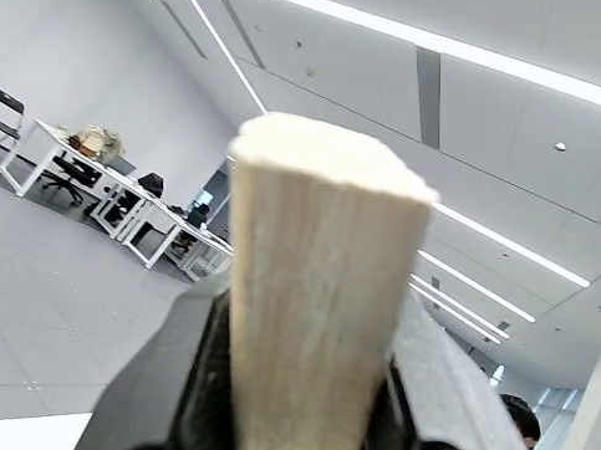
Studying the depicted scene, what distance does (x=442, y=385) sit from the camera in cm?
5.6

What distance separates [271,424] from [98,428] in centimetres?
2.6

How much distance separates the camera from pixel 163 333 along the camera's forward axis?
0.206 feet

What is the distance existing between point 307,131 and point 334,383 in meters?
0.04

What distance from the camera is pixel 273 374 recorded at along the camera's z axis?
5.9 centimetres

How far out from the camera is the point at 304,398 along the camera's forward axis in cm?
6.0

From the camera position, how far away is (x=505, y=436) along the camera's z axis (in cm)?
5.2

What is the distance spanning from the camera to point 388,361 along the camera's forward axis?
0.06m

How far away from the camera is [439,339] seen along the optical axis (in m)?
0.06

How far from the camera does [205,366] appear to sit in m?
0.06

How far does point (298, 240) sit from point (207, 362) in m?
0.03

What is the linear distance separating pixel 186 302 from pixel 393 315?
3.7 cm

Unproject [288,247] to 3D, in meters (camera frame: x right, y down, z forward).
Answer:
(-0.002, 0.003, 0.056)

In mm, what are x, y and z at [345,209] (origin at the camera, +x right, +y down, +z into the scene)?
(6, -2, 55)
